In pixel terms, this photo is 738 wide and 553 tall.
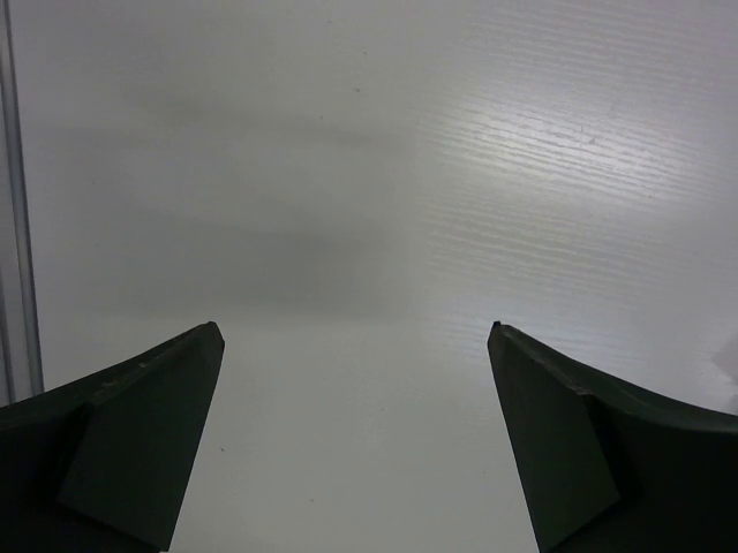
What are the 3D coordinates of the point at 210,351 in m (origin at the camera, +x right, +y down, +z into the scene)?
(-0.050, 0.023, 0.139)

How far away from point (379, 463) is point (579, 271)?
0.171 metres

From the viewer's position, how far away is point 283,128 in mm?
219

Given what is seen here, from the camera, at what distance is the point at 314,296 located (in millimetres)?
250

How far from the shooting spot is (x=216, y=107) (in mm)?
216

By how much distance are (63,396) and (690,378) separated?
1.022ft

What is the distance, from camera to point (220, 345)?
152mm

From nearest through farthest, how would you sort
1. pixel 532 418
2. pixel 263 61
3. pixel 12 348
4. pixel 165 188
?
1. pixel 532 418
2. pixel 263 61
3. pixel 165 188
4. pixel 12 348

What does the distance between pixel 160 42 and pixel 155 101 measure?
0.087ft

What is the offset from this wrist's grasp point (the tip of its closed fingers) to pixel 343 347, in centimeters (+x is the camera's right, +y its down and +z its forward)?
(-1.1, 2.2, 11.2)

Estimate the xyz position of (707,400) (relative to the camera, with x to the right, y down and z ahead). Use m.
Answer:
(0.204, 0.075, 0.273)

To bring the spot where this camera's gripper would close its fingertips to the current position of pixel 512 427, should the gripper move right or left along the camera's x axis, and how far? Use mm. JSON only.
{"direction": "right", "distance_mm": 46}

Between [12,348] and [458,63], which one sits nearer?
[458,63]

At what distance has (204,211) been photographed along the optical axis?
0.765ft

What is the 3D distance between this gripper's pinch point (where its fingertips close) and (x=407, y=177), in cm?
10.7

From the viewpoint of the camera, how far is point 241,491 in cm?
30.0

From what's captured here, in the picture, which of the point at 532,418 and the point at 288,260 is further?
the point at 288,260

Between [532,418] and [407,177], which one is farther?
[407,177]

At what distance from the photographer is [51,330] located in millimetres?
257

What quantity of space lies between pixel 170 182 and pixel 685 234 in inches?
10.64

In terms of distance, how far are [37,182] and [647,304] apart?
33.2cm

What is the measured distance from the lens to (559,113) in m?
0.217

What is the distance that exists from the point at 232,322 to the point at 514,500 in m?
0.220

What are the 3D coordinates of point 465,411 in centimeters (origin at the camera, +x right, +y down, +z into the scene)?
(5.6, 8.3, 27.7)

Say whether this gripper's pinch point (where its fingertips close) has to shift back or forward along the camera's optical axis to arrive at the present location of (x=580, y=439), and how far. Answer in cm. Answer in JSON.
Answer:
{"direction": "back", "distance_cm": 6.5}

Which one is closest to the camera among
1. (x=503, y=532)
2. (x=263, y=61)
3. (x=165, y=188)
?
(x=263, y=61)

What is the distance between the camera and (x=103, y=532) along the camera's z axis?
0.085m
